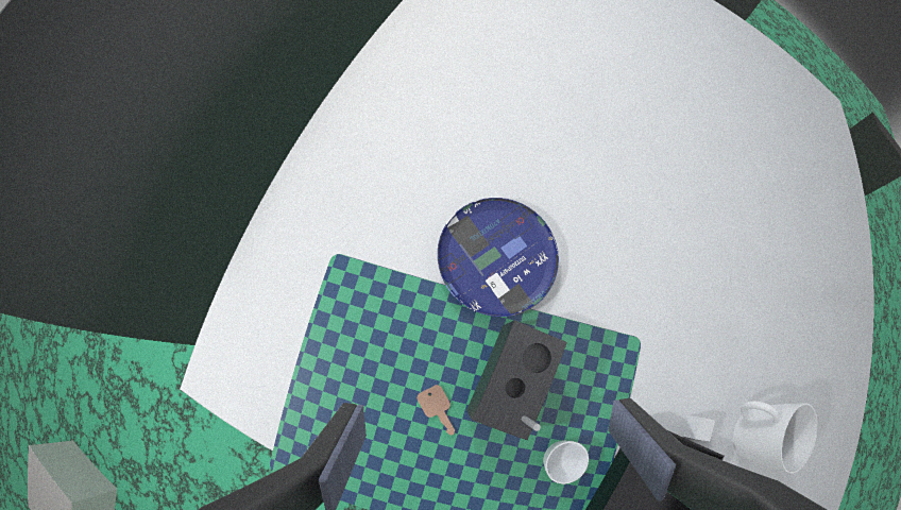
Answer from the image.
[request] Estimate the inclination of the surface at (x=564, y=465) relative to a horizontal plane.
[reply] roughly 0 deg
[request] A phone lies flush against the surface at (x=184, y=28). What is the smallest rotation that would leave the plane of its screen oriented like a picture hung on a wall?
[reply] roughly 0 deg
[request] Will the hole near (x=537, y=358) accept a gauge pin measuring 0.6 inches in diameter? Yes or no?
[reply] yes
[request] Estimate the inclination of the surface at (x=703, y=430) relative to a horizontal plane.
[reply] roughly 1 deg
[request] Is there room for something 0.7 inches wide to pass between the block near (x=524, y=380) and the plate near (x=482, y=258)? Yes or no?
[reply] no
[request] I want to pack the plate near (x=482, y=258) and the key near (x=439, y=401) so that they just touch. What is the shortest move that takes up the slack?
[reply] roughly 3.3 inches
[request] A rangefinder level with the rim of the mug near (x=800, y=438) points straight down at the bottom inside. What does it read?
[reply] roughly 3.7 inches
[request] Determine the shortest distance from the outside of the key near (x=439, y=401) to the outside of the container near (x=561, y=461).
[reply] roughly 3.9 inches
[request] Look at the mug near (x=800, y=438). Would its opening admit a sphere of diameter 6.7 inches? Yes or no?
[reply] no
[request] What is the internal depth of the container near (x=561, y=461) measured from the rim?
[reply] roughly 0.6 inches
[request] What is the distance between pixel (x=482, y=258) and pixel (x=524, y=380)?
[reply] roughly 5.6 inches
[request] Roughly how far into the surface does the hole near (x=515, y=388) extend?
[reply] roughly 0.7 inches
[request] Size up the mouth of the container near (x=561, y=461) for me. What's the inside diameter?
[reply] roughly 1.7 inches
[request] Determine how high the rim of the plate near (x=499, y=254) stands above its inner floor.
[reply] roughly 0.4 inches
